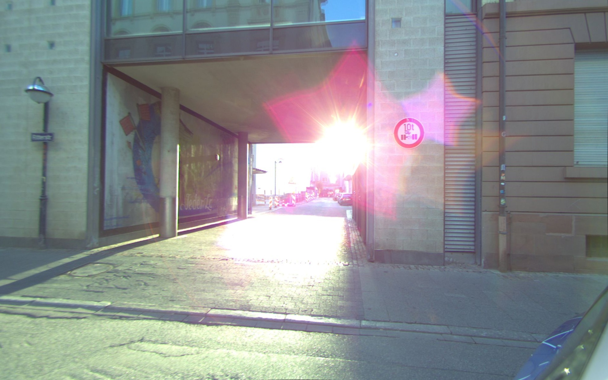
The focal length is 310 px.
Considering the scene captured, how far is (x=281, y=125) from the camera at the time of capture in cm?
1447

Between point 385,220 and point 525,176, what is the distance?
2.62 metres

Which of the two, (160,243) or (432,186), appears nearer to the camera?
(432,186)

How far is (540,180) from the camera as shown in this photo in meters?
5.74

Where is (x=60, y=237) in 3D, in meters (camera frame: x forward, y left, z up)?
(7.23, 5.50, -1.13)

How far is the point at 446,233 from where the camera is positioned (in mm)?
5993

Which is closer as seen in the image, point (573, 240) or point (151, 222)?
point (573, 240)

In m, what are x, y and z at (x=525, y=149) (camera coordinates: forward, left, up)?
(5.74, -4.12, 0.65)

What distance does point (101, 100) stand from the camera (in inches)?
288

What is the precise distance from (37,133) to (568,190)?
36.1ft

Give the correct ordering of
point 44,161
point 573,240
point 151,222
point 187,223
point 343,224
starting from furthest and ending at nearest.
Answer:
point 343,224 > point 187,223 > point 151,222 > point 44,161 > point 573,240

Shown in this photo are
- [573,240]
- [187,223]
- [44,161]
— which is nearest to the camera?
[573,240]

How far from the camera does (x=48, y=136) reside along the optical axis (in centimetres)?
707

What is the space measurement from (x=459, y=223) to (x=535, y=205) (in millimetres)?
1292

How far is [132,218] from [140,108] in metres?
2.96

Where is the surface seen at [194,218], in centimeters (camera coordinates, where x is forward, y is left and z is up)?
(1196, 400, -116)

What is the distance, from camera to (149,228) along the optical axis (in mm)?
9228

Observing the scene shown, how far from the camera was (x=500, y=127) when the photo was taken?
5819 millimetres

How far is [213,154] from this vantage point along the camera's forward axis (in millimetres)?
13625

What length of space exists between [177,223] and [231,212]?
4.99 metres

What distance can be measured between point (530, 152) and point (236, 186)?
13.1m

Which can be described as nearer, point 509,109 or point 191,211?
point 509,109

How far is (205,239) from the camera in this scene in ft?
27.8
